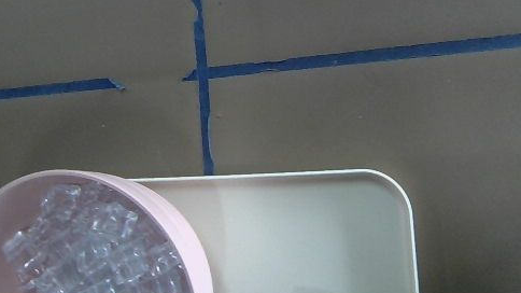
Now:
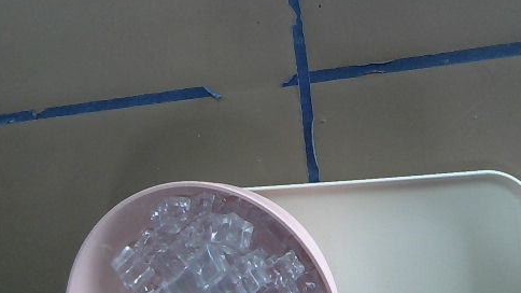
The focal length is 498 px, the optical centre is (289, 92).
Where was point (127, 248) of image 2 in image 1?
[19, 233]
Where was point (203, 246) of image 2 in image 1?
[87, 233]
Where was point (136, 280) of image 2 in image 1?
[26, 264]
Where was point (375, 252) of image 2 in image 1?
[261, 244]
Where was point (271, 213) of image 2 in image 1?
[139, 204]
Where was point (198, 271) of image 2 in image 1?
[81, 258]
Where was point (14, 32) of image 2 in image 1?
out of view
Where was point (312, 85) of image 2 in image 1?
[210, 81]
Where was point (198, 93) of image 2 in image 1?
[103, 84]
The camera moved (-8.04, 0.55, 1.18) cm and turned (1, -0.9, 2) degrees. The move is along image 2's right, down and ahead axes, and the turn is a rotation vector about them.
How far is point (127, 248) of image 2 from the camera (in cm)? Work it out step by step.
In image 1: (19, 233)
Lens distortion: small
With the camera's turn undone = (19, 233) rotated by (-1, 0.9, -2) degrees = (33, 250)
Parallax in x = 33 - 127 = -94 px
Pixels from centre = 33 - 289 = -256 px
Depth = (focal length × move right - pixels from centre × move ahead) / parallax = (498 × (-8.04) - (-256) × 1.18) / (-94) = (-4003.92 - (-302.08)) / (-94) = -3701.84 / (-94) = 39.4 cm
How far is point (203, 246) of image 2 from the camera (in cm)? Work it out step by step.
In image 1: (87, 233)
Lens distortion: small
With the camera's turn undone = (87, 233) rotated by (-1, 0.9, -2) degrees = (100, 248)
Parallax in x = 100 - 203 = -103 px
Pixels from centre = 100 - 289 = -189 px
Depth = (focal length × move right - pixels from centre × move ahead) / parallax = (498 × (-8.04) - (-189) × 1.18) / (-103) = (-4003.92 - (-223.02)) / (-103) = -3780.9 / (-103) = 36.7 cm
